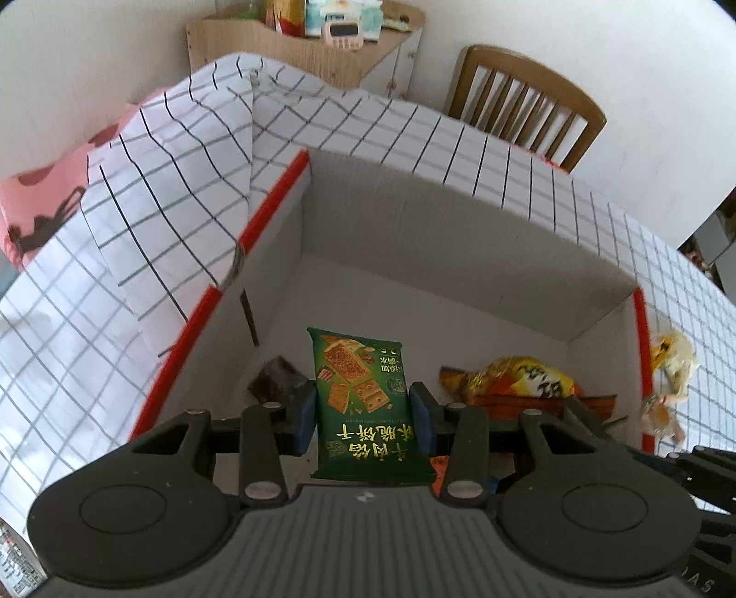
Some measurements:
Query: Estimate the camera's range to the green cracker packet at [364, 391]. Answer in a sentence.
Result: The distance from the camera to the green cracker packet at [364, 391] is 14.1 centimeters.
Query: Estimate the camera's range to the spot at pixel [77, 333]. Answer in a sentence.
Result: The distance from the camera to the spot at pixel [77, 333] is 21.8 centimeters.
Query: Estimate the camera's range to the spot at pixel [458, 203]. Answer in a sentence.
Result: The distance from the camera to the spot at pixel [458, 203] is 21.9 centimeters.
Query: Estimate the camera's range to the yellow-orange bag at [520, 377]. Answer in a sentence.
Result: The distance from the camera to the yellow-orange bag at [520, 377] is 19.8 centimeters.
Query: Estimate the camera's range to the dark brown packet at [276, 382]. Answer in a sentence.
Result: The distance from the camera to the dark brown packet at [276, 382] is 21.4 centimeters.
